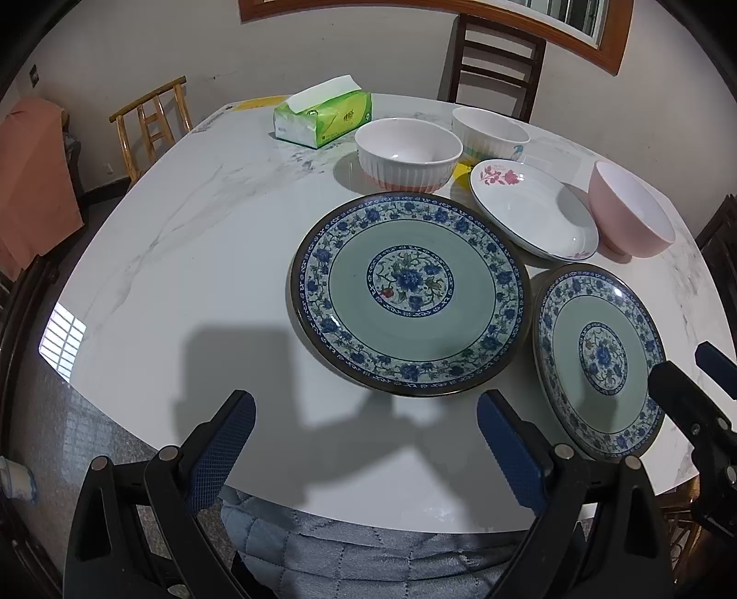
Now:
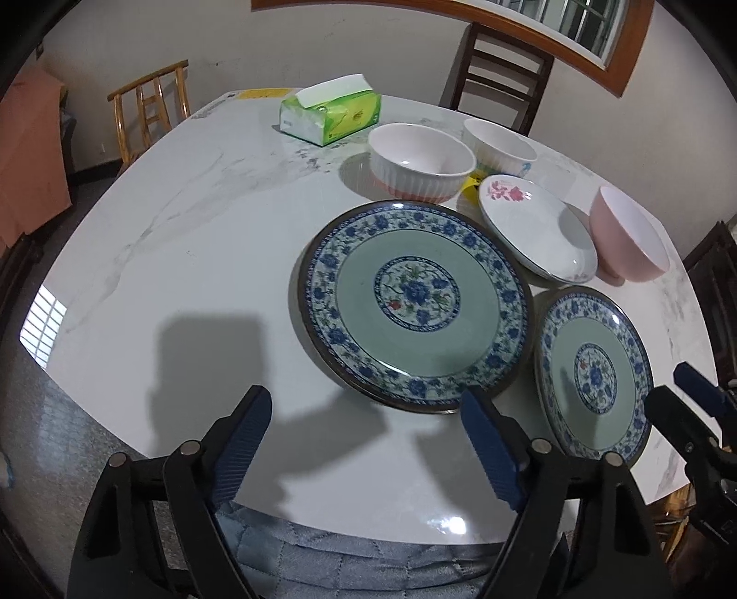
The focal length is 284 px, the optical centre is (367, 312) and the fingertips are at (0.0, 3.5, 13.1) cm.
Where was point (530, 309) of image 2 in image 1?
[527, 289]
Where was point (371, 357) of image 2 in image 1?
[363, 344]
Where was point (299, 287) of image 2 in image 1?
[292, 281]
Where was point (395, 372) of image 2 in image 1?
[388, 358]
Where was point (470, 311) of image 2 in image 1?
[465, 295]
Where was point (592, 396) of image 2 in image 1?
[600, 376]
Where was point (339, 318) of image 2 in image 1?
[332, 308]
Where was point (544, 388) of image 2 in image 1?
[545, 369]
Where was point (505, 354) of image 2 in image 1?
[502, 335]
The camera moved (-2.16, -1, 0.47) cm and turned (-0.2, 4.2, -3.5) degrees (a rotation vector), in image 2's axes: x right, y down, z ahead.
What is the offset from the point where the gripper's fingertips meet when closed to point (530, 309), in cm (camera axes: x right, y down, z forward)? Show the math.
Match in image 1: (527, 289)
Lens distortion: too large to triangulate
Depth ≈ 21.7 cm
Right of the camera ≈ 14.2 cm
Down from the camera ≈ -0.3 cm
From the fingertips = (right, down, depth) - fingertips = (14.2, -0.3, 21.7) - (0.0, 3.5, 13.1) = (14.2, -3.8, 8.6) cm
Between the fingers? no
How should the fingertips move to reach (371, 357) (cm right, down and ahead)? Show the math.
Match in image 1: (363, 344)
Lens distortion: small
Without the rotation = (363, 344) rotated by (0.2, -4.2, 3.5) degrees = (340, 342)
Shift in x = 340 - 371 = -31 px
Pixels from centre = 340 - 367 = -27 px
Depth = (focal length * move right - pixels from centre * move ahead) / shift = (284 * (-2.16) - (-27) * 0.47) / (-31) = (-613.44 - (-12.69)) / (-31) = -600.75 / (-31) = 19.4 cm
Right of the camera = (x - centre x) * depth / focal length = (371 - 367) * 19.4 / 284 = 0.3 cm
Down from the camera = (y - centre y) * depth / focal length = (357 - 312) * 19.4 / 284 = 3.1 cm
From the fingertips = (right, down, depth) - fingertips = (0.3, 3.1, 19.4) - (0.0, 3.5, 13.1) = (0.3, -0.4, 6.3) cm
Between the fingers? no
